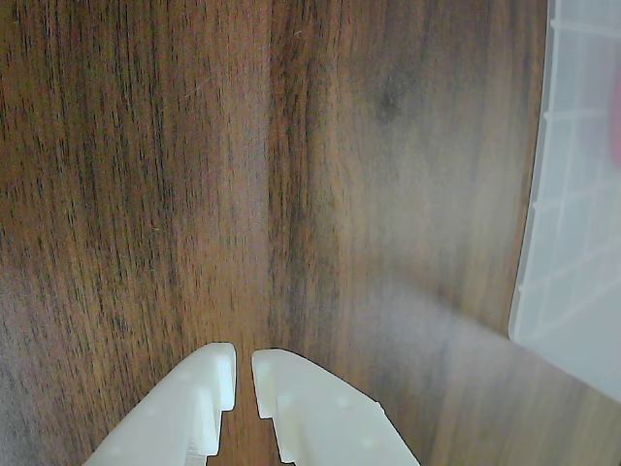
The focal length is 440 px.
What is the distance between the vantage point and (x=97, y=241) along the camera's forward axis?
0.142 metres

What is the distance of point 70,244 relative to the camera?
13.7cm

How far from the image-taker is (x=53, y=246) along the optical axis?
13.5 cm

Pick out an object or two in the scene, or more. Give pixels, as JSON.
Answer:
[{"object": "tape", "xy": [615, 147]}]
